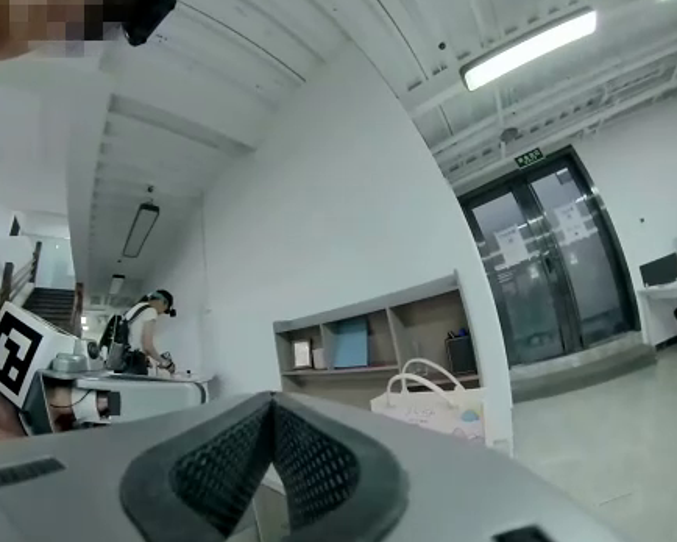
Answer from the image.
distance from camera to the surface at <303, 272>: 1.28 meters
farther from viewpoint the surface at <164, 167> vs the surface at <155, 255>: the surface at <155, 255>
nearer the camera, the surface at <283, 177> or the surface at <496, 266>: the surface at <283, 177>
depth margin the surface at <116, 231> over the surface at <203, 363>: 0.36 meters
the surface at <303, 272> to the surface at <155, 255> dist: 3.19 meters
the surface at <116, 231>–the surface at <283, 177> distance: 2.62 meters
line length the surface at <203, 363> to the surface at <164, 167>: 1.92 meters
